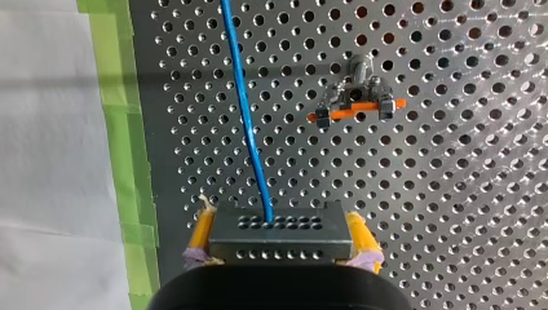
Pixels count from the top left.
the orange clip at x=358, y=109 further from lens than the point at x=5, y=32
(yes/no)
No

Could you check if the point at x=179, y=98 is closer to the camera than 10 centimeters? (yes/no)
No

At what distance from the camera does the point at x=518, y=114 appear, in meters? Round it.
0.30 meters

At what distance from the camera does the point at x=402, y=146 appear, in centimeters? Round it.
32 centimeters

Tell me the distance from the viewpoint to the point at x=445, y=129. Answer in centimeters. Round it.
31 centimeters

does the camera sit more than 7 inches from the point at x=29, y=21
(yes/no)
Yes

